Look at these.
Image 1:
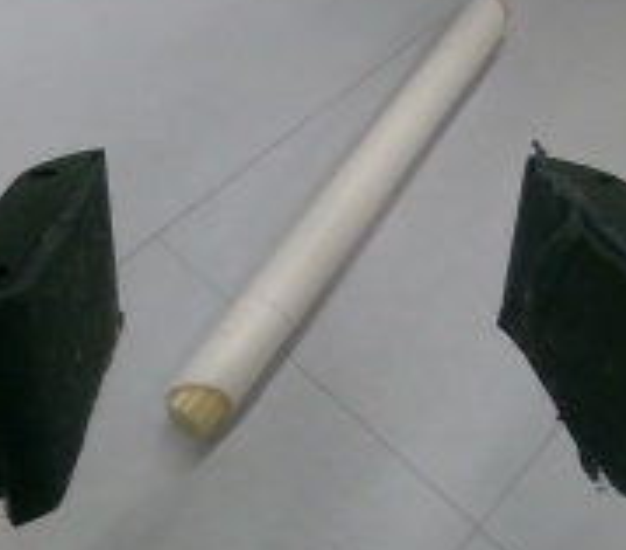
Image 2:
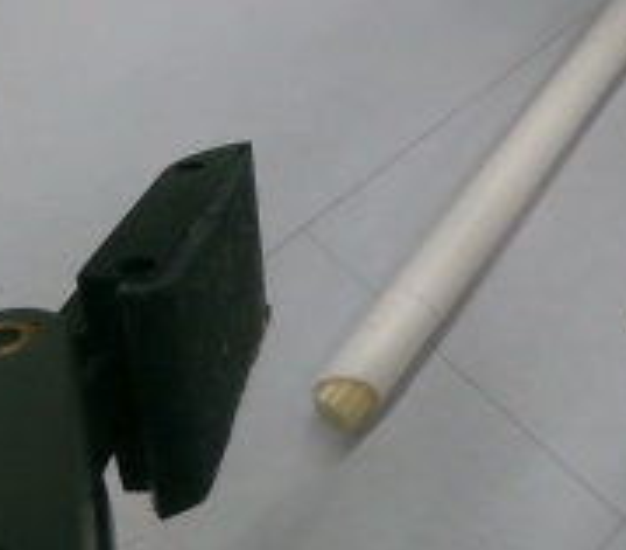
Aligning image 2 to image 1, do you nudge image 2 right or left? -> left
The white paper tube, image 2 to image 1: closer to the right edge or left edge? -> left edge
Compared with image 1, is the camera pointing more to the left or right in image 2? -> left
